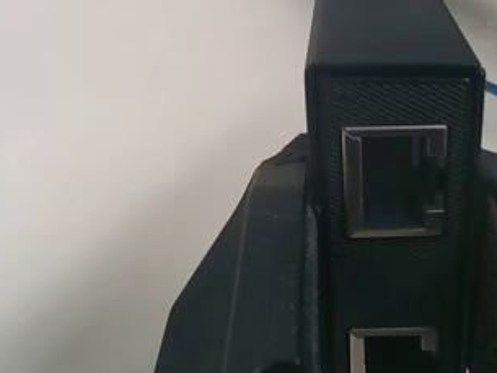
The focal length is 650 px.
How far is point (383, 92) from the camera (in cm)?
7.3
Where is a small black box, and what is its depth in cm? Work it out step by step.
Location: (393, 72)
Edge pixels: (315, 210), (475, 210)
Size in the image = 475 - 315 = 160 px
True size ≈ 1.9 cm
Distance = focal length * true size / size in the image = 650 * 1.9 / 160 = 7.7 cm
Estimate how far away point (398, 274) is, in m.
0.08
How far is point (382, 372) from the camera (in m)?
0.08
